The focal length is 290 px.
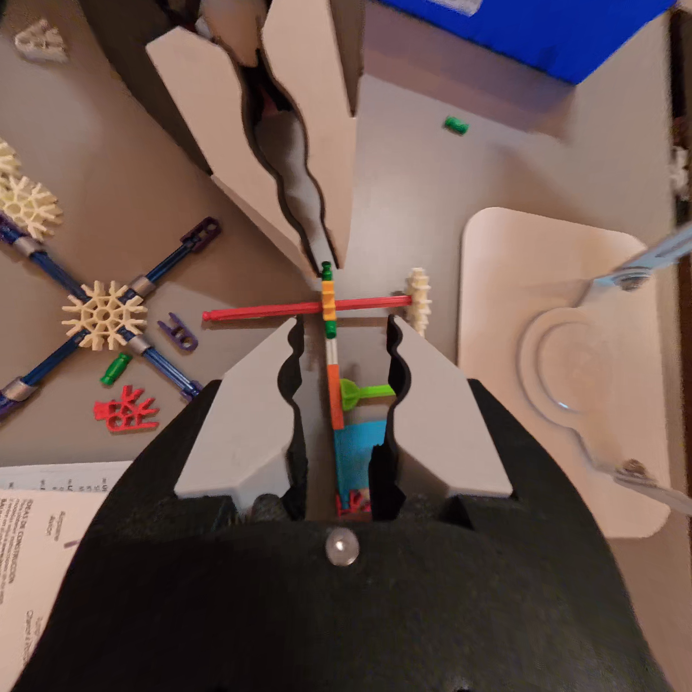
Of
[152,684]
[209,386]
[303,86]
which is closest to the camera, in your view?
[152,684]

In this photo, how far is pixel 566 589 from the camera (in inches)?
1.89

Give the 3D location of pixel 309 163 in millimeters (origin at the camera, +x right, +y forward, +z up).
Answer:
(-15, 123, 77)

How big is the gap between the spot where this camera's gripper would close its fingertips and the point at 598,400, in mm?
189

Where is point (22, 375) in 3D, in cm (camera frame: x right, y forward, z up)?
(-17.0, 15.3, -1.5)

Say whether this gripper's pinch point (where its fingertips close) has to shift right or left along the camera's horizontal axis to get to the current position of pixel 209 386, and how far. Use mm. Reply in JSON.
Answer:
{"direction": "left", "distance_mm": 42}

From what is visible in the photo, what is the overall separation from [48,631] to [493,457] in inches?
3.37

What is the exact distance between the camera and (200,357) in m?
0.170

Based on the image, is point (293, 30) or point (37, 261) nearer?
point (293, 30)

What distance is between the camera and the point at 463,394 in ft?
0.284

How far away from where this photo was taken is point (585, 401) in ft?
0.655

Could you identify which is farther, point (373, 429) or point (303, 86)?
point (373, 429)

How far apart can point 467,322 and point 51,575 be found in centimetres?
25.3

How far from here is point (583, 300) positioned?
21.7 cm

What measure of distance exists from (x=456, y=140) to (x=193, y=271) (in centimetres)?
21.3

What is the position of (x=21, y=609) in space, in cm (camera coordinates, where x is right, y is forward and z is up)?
(-13.8, 12.3, -11.1)

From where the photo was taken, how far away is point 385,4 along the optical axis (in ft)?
0.726

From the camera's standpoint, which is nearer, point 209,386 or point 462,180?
point 209,386

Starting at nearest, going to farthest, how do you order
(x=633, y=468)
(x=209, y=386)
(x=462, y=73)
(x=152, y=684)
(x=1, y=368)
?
1. (x=152, y=684)
2. (x=209, y=386)
3. (x=1, y=368)
4. (x=633, y=468)
5. (x=462, y=73)

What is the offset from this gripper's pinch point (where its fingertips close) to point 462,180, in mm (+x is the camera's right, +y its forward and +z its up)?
(87, 65, 109)

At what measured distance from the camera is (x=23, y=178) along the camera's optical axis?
0.159 meters

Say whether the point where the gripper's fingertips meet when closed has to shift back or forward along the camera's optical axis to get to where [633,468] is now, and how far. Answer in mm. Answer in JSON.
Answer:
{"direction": "forward", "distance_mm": 31}

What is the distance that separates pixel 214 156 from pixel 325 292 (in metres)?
0.075

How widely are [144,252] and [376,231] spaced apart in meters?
0.145

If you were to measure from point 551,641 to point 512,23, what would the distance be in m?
0.343

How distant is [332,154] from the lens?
0.123 meters

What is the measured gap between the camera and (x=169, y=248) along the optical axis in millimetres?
175
